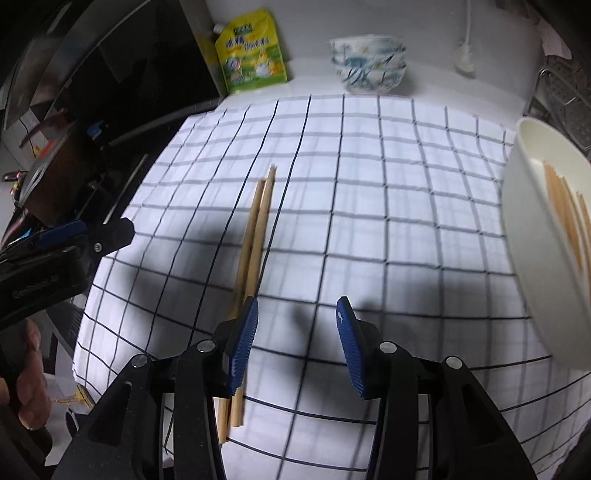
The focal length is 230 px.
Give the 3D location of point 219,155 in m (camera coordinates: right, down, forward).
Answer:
(-0.100, -0.125, 0.263)

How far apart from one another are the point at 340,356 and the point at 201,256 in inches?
5.77

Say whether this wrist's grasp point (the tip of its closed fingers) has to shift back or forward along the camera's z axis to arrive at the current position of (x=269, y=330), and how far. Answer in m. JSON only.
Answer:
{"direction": "forward", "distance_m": 0.027}

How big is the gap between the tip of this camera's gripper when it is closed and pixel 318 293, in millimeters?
38

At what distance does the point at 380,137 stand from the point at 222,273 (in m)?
0.226

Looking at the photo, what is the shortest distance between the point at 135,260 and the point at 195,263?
9.0 centimetres

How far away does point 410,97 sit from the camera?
10.85 inches

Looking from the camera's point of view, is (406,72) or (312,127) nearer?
(312,127)

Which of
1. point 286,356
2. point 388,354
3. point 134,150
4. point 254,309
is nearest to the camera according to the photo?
point 388,354

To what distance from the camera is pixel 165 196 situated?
0.815 ft

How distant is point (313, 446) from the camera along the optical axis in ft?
0.365

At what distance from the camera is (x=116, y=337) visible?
0.561ft

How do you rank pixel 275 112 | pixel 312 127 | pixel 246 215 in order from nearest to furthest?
pixel 246 215 < pixel 312 127 < pixel 275 112

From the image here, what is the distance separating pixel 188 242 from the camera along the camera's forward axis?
0.208 m

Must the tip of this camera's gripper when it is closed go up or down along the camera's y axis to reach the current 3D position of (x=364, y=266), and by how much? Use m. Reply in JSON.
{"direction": "up", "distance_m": 0.025}

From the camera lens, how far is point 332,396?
0.128 metres

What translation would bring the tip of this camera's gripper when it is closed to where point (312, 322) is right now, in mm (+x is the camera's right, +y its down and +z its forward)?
(10, 13, 25)

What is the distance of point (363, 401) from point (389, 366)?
0.268ft

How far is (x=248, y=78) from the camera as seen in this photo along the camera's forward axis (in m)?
0.346

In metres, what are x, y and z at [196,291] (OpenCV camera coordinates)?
(-0.087, 0.034, 0.182)

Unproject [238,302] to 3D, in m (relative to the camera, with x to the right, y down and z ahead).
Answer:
(-0.045, 0.039, 0.169)

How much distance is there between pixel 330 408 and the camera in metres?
0.124

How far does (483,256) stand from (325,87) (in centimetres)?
36.0

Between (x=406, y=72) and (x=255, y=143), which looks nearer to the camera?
(x=255, y=143)

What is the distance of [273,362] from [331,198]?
0.473 ft

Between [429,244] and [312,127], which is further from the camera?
[312,127]

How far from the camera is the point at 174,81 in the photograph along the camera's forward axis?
0.316 m
